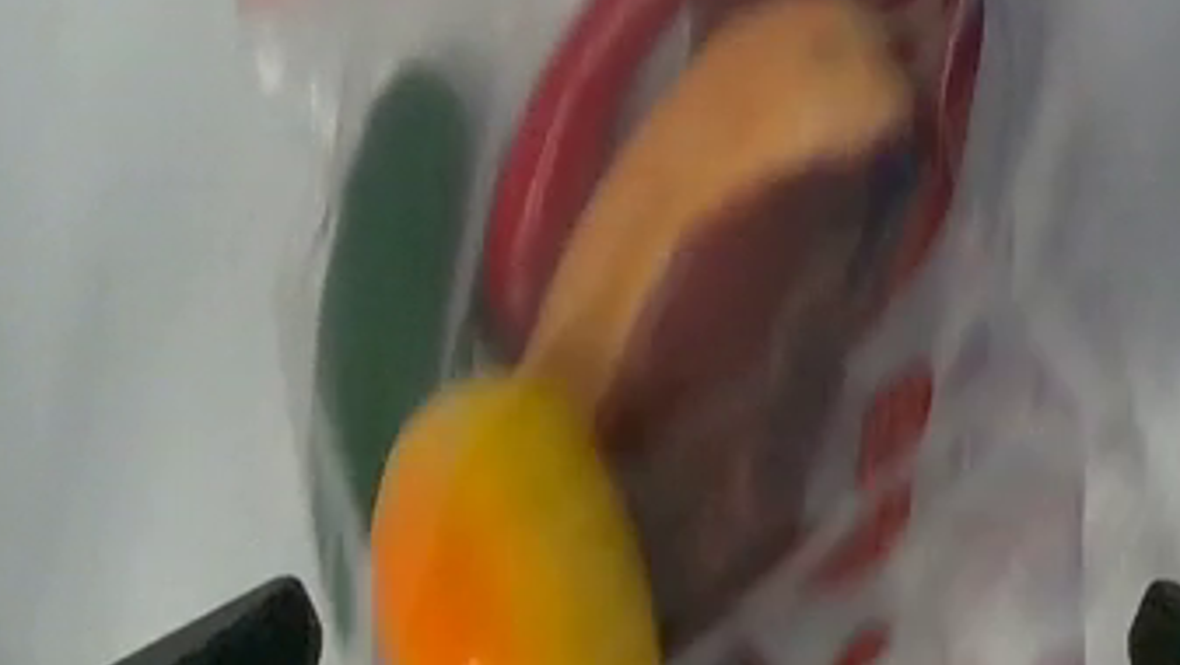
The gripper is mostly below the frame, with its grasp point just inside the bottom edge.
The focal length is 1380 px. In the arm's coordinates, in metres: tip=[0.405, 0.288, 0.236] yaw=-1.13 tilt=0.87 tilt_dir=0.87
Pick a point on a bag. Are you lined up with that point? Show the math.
Bag: pixel (688, 393)
Where the gripper would land, going straight down: (1115, 464)
Offset right in the picture ≈ -0.094 m
Offset up in the picture ≈ 0.019 m
Picture right, in the arm's axes = (cos(yaw), sin(yaw)) = (cos(-1.13), sin(-1.13)) = (0.427, -0.904)
Picture up, in the arm's axes = (-sin(yaw), cos(yaw)) = (0.904, 0.427)
Move = offset right · picture right + offset up · picture up = -0.094 · (0.427, -0.904) + 0.019 · (0.904, 0.427) = (-0.023, 0.093) m
Target = tip + move = (0.405, 0.288) + (-0.023, 0.093) = (0.382, 0.381) m
Distance to move = √((-0.023)² + 0.093²) = 0.096 m
Lined up (within 0.02 m)? 0.096 ≥ 0.02, so no
